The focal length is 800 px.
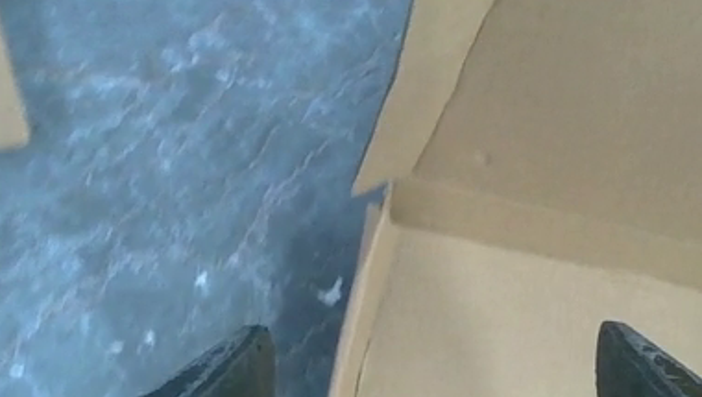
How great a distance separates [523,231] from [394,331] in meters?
0.060

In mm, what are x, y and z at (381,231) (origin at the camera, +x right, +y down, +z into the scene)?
(11, 11, 270)

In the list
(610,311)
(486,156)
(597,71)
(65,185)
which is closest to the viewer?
(597,71)

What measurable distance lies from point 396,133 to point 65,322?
0.125 m

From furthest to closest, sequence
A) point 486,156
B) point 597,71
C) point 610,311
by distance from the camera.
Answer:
point 610,311
point 486,156
point 597,71

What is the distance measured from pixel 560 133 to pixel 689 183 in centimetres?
4.8

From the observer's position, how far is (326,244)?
300mm

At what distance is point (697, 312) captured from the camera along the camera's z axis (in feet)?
1.015

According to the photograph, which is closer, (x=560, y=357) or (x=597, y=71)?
(x=597, y=71)

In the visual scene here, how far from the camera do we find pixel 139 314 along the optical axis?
0.906ft

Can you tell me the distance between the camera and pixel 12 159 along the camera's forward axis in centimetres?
28.2

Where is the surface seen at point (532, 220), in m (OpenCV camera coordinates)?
(0.066, 0.008, 0.282)

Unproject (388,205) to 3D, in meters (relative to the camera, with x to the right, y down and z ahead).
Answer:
(0.014, 0.003, 0.287)

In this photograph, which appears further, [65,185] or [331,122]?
[331,122]

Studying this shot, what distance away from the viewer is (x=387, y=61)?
331 mm

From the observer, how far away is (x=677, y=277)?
0.305m

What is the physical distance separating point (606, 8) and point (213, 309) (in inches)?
6.55

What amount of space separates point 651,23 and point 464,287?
134 millimetres

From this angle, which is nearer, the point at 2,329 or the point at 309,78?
the point at 2,329

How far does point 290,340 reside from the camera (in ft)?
0.937

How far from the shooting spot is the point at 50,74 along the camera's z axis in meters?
0.294

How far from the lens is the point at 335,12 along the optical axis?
33.2 cm

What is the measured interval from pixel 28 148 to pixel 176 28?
6.9 cm
